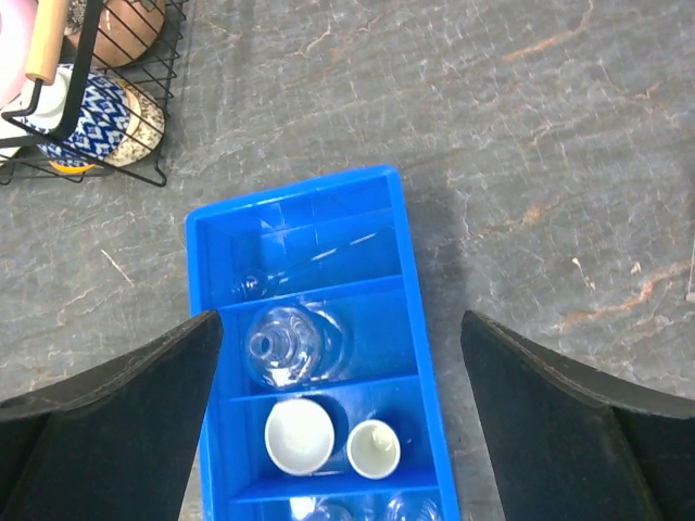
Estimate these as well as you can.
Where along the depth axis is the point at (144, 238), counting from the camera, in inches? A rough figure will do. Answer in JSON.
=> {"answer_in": 20}
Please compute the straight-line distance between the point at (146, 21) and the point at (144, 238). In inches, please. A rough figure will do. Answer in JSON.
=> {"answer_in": 10}
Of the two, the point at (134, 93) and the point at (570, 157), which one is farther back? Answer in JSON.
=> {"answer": "point at (134, 93)"}
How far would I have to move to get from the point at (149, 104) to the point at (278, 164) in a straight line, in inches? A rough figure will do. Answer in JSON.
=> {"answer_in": 7}
